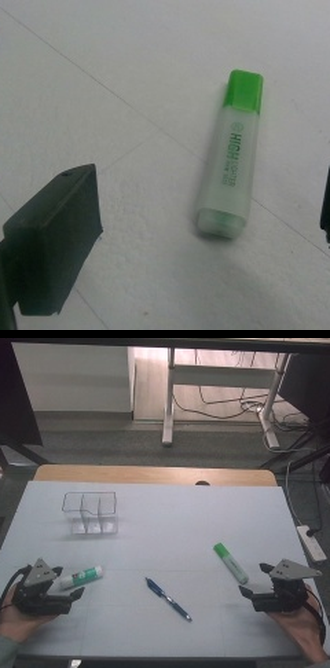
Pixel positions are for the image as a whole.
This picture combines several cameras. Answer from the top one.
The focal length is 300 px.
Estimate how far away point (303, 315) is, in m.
0.130
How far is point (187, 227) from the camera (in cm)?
15.1
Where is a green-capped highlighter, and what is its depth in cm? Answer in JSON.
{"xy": [233, 154], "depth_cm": 16.2}
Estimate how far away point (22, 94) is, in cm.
20.0
